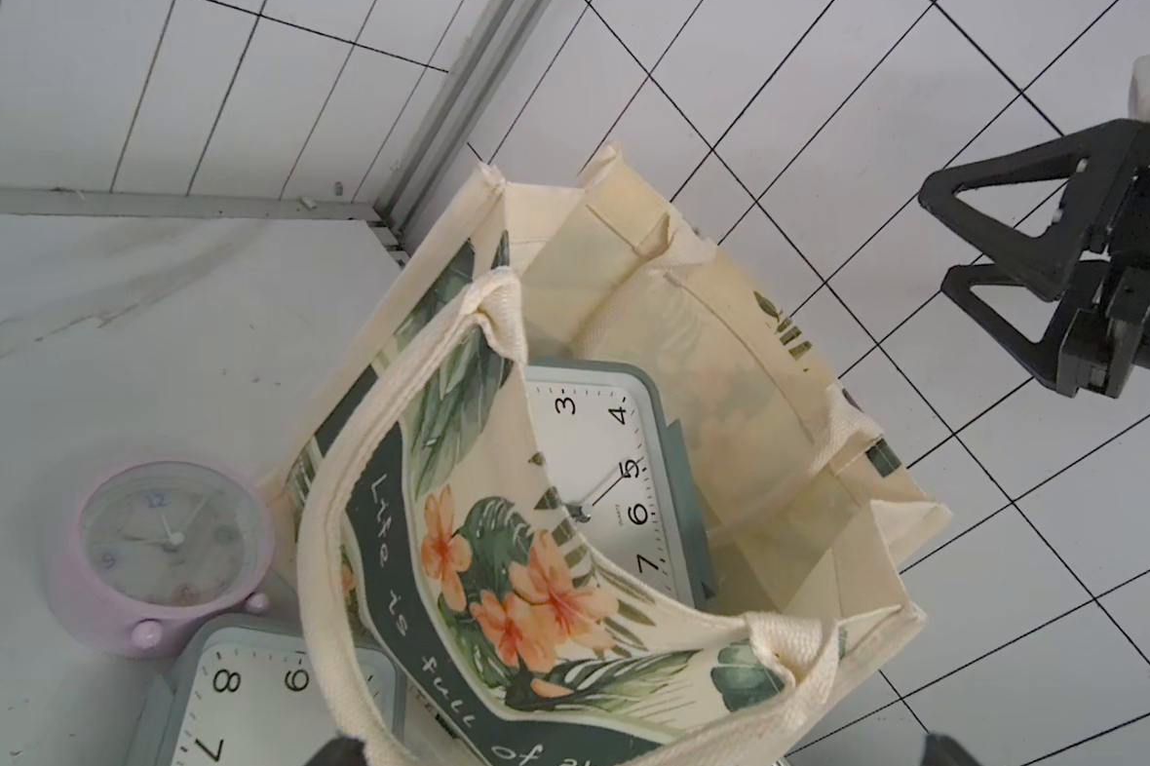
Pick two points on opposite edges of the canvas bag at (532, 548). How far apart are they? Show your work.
Physical size: about 29.2 cm
Endpoints: (337, 723), (788, 320)
Size in the image = sqrt((788 - 337)^2 + (723 - 320)^2) = 605 px
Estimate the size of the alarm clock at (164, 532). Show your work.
Physical size: about 8.4 cm
Endpoints: (151, 656), (172, 460)
Size in the image = sqrt((172 - 151)^2 + (656 - 460)^2) = 197 px
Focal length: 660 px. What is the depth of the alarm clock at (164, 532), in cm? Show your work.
Depth = focal length * physical size / size in the image = 660 * 8.4 / 197 = 28.1 cm
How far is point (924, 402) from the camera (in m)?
0.493
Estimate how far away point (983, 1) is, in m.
0.428
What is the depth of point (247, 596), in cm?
30.8
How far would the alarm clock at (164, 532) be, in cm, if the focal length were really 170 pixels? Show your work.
Depth = focal length * physical size / size in the image = 170 * 8.4 / 197 = 7.2 cm
